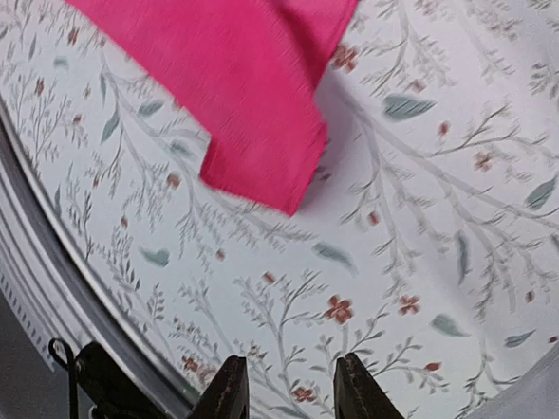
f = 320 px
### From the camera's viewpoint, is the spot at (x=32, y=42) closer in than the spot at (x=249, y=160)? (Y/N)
N

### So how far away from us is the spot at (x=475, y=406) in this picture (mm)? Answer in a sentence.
Seen from the camera, the spot at (x=475, y=406) lies at a depth of 186 mm.

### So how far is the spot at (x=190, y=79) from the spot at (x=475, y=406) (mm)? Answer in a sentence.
From the spot at (x=190, y=79) to the spot at (x=475, y=406) it is 323 mm.

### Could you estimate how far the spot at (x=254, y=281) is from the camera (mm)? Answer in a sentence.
The depth of the spot at (x=254, y=281) is 213 mm.

